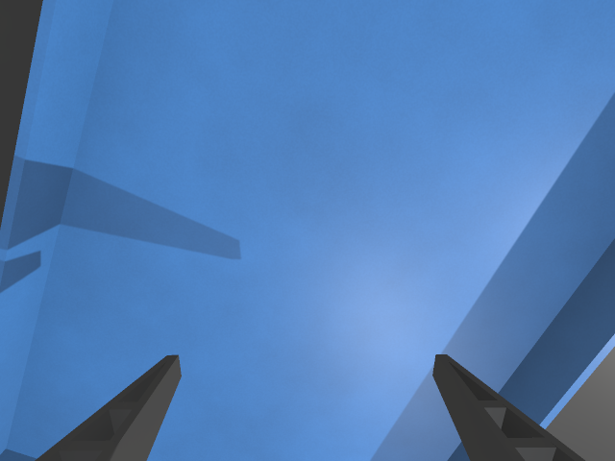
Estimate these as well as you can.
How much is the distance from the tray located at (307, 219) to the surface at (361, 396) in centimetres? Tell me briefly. Best guess: 9.1 centimeters.
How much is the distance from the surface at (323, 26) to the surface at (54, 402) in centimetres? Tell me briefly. Best guess: 20.7 centimeters.
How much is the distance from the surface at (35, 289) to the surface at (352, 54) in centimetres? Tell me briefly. Best guess: 15.8 centimeters.
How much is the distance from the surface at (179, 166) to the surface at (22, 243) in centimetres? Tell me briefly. Best guess: 6.2 centimeters.
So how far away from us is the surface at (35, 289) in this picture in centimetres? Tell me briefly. Close to 13.4 centimeters.
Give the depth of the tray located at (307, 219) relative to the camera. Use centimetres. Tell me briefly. Maybe 13.0 centimeters.
